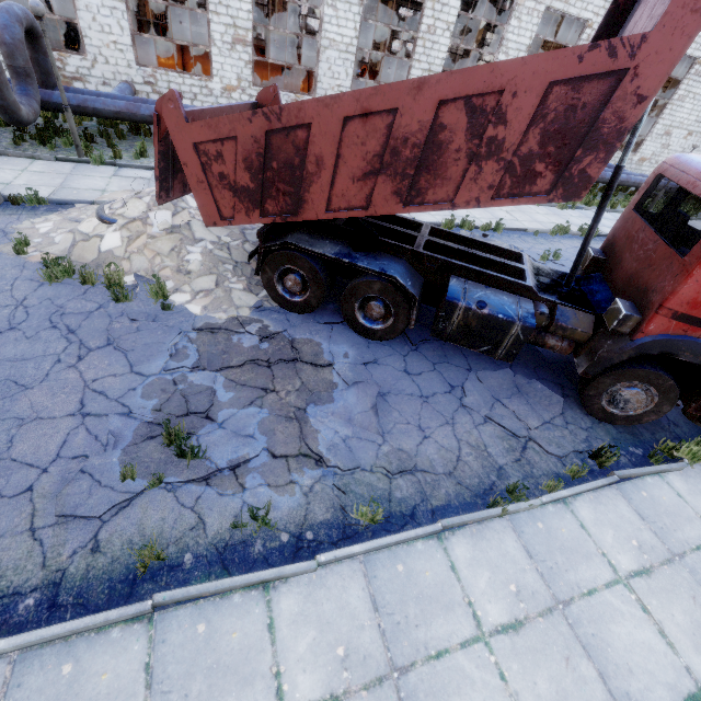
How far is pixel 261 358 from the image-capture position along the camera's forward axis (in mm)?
5641

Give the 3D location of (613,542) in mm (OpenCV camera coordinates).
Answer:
(3370, 2459, 4484)

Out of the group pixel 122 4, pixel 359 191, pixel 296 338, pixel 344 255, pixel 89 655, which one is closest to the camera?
pixel 89 655

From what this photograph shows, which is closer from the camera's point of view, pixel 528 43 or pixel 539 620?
pixel 539 620

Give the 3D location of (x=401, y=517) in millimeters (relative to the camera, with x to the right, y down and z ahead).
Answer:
(615, 2016, 4230)

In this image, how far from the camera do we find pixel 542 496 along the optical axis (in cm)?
463

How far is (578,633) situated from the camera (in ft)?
12.0

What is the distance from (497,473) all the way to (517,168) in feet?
13.1

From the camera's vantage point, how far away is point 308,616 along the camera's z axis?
11.0 ft

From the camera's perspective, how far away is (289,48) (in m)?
43.9

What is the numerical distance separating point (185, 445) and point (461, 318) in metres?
4.22

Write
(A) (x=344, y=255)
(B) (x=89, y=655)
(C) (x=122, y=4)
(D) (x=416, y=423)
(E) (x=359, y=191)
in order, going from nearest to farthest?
(B) (x=89, y=655), (E) (x=359, y=191), (D) (x=416, y=423), (A) (x=344, y=255), (C) (x=122, y=4)

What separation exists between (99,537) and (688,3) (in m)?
7.35

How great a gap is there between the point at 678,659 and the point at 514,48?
76.7 ft

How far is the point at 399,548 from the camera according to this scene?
13.0 ft

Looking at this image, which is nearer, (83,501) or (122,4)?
(83,501)

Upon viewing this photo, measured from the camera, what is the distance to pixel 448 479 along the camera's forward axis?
4.73 meters

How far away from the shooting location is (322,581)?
11.8 ft

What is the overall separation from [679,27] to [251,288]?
6486 mm

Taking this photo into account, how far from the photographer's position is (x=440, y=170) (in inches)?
174

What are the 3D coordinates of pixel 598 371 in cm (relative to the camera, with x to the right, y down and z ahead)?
(380, 33, 537)

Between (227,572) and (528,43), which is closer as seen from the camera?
(227,572)

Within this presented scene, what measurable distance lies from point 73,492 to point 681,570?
282 inches
